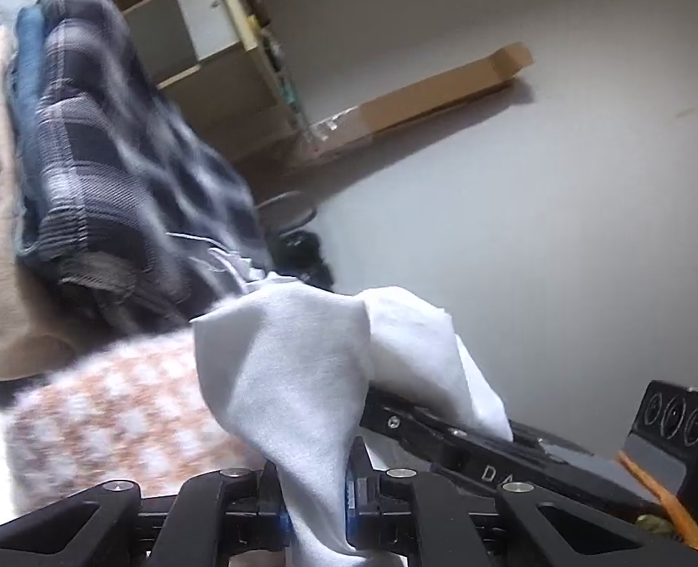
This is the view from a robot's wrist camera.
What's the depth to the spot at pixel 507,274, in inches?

It's 57.1 in away.

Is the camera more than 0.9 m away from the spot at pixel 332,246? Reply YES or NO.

YES

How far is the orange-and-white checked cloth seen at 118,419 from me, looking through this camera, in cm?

About 14.1 cm from the camera.

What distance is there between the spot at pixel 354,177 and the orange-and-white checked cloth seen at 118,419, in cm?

Looks like 143.3 cm.

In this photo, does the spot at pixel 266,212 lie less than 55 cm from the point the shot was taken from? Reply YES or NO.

NO

